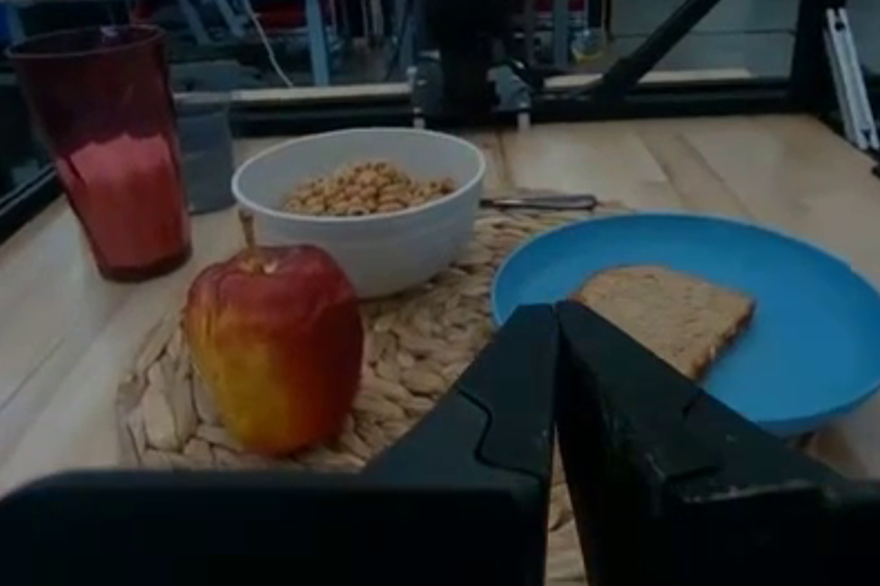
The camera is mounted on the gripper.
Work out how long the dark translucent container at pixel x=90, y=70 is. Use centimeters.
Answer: 16.8
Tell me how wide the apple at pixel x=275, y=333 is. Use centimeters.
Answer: 7.6
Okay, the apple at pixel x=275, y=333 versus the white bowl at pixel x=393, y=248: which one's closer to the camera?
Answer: apple
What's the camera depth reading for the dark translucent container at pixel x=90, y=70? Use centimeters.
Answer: 43.5
